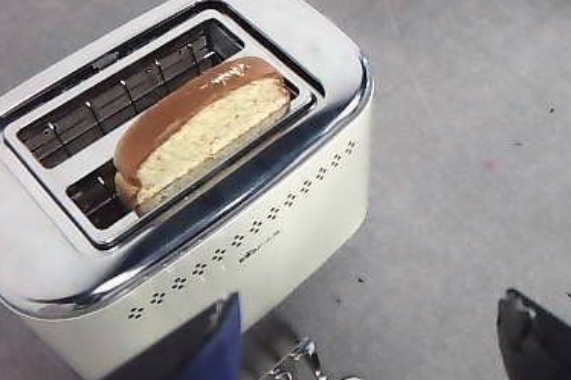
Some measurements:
length the bread at (x=229, y=104) please
Give it in inches. Just the number.
=> 4
Depth to the toaster at (x=101, y=276), please. Give it in inches. Just the number.
=> 14
